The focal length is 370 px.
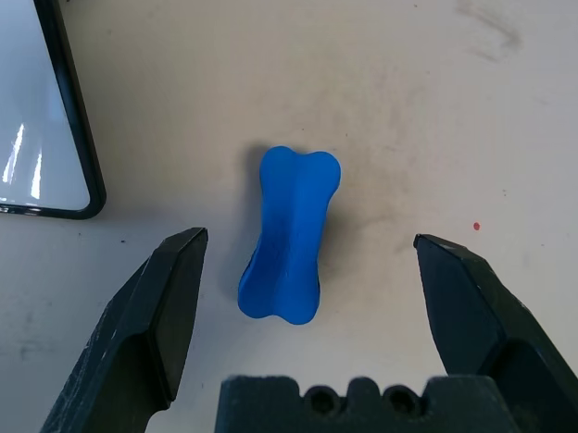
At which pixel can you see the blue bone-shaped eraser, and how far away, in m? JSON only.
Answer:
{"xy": [289, 234], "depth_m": 0.150}

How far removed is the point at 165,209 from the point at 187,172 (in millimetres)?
20

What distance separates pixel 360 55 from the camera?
6.54 inches

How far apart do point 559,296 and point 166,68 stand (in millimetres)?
213

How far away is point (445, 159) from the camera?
17.2cm

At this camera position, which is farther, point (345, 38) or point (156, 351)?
point (345, 38)

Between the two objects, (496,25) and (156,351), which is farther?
(496,25)

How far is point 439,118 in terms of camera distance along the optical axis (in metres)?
0.170

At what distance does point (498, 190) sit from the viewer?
0.573ft

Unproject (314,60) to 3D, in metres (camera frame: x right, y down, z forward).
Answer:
(0.011, -0.071, 0.165)

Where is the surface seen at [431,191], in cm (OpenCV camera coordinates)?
(6.7, -1.2, 17.2)

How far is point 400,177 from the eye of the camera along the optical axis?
170 mm

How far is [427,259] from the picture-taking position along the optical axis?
119 millimetres

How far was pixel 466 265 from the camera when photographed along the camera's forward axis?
3.84 inches

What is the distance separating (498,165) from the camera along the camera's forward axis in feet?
0.571

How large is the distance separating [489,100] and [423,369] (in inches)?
5.14

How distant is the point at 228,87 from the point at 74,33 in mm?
71
